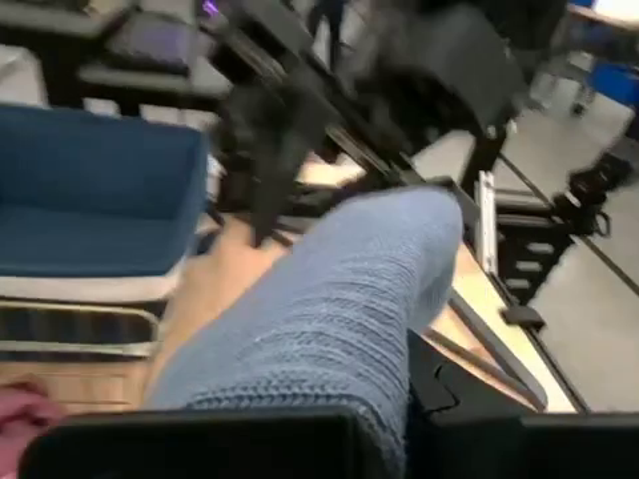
Who's closer to the camera, point (445, 379) or point (152, 238)? Return JSON.
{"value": "point (445, 379)"}
How much distance separates the camera from point (634, 177), in m? Return JSON.
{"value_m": 0.687}
Estimate the true distance between point (525, 168) and point (76, 116). Report lengths in m. Return JSON.
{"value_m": 3.217}
How far from the camera would you say point (76, 116) is, in m? Return JSON.
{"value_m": 0.496}
Depth to point (525, 168), please. Report lengths in m. Return JSON.
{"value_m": 3.148}
